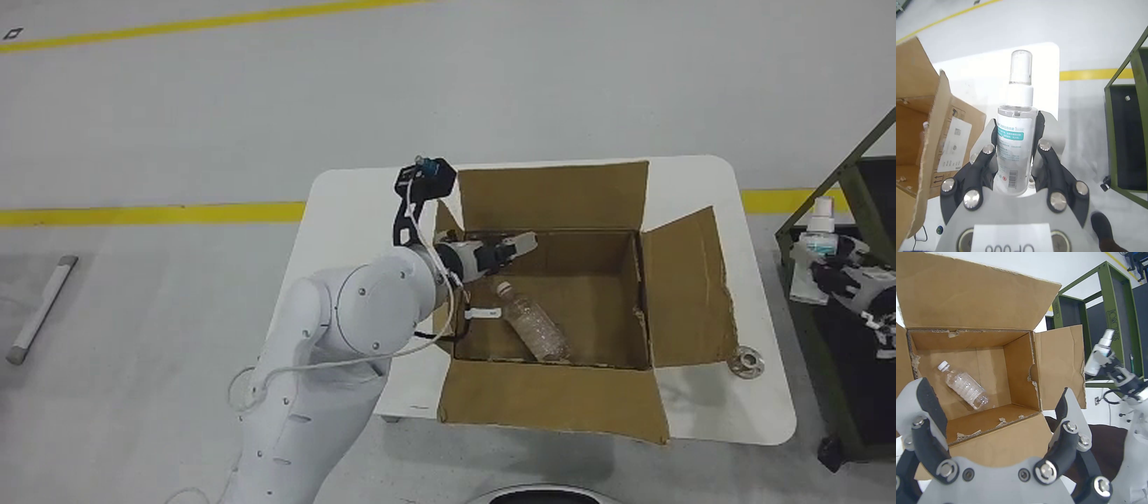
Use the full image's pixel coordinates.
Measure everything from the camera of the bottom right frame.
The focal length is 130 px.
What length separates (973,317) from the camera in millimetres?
254

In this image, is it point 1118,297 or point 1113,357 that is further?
point 1118,297

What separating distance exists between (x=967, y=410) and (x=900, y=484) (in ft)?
1.235

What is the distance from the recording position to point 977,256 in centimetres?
107.0

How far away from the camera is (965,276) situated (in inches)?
6.98

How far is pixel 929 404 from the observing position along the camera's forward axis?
0.278 ft

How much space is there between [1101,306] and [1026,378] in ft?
4.381

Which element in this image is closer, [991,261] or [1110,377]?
[1110,377]

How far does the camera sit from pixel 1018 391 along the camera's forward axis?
0.465m

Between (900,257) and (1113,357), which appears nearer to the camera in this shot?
(900,257)

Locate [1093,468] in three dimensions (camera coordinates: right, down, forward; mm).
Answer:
(41, 52, 79)

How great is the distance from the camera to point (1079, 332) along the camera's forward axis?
14.82 inches

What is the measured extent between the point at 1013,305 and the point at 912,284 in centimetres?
18.0

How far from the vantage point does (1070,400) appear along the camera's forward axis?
11.4cm

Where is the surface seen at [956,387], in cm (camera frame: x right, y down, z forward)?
(-19.3, 2.9, 36.3)

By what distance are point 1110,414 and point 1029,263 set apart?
8.858 feet

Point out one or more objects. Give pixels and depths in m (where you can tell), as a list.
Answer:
- water bottle (965,388)
- box (1017,373): 0.453 m

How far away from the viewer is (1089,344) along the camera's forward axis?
47.40 inches
